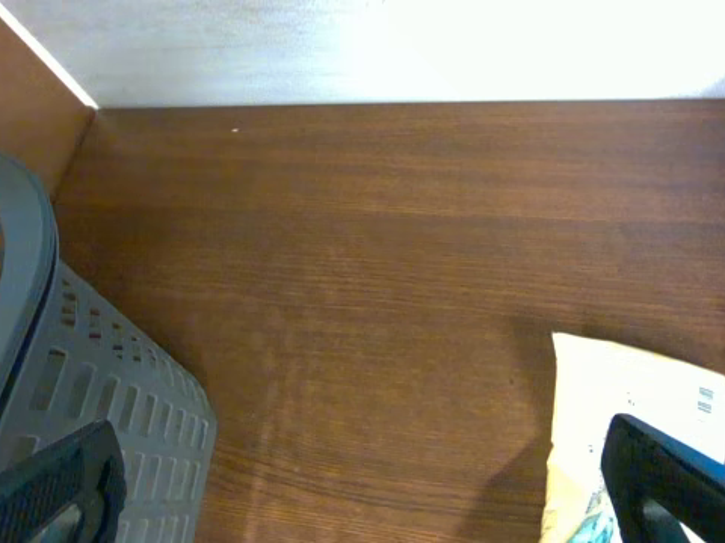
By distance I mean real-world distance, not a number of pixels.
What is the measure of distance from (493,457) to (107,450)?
0.351 metres

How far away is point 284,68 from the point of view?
0.550m

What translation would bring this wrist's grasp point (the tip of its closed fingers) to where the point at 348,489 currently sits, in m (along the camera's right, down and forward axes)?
(-0.011, 0.143, 0.301)

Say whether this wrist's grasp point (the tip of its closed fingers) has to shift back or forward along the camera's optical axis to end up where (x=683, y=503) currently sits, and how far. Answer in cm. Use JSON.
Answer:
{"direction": "back", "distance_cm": 2.5}

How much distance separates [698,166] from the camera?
46.7 cm

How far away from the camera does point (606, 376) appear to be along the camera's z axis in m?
0.352

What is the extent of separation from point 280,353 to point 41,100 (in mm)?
425

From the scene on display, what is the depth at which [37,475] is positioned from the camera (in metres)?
0.074

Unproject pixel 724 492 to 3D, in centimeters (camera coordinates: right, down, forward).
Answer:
(4.9, 3.0, 6.6)

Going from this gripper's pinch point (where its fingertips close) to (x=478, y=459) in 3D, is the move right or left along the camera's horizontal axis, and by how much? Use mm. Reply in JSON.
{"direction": "right", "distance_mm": 93}

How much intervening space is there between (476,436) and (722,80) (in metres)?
0.424

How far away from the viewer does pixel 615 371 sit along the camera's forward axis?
0.351 meters

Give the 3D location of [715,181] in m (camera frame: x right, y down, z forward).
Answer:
(0.334, -0.085, 0.458)

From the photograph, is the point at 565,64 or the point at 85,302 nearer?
the point at 85,302

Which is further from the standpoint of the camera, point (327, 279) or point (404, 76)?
point (404, 76)

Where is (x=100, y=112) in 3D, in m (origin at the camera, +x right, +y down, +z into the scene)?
(-0.348, -0.212, 0.650)

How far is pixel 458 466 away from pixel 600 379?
12.9 cm

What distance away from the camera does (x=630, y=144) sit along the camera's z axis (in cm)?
49.1

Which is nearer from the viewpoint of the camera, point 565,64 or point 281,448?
point 281,448

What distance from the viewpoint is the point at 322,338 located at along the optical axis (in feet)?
1.499

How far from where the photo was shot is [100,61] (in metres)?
0.580

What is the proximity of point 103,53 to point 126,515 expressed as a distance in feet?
1.692

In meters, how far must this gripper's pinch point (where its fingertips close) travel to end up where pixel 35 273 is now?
0.147

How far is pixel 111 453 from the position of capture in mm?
94

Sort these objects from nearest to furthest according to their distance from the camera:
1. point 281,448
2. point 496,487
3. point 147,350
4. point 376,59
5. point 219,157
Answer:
1. point 147,350
2. point 496,487
3. point 281,448
4. point 376,59
5. point 219,157

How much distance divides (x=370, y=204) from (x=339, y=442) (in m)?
0.238

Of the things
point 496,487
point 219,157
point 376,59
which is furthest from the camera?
point 219,157
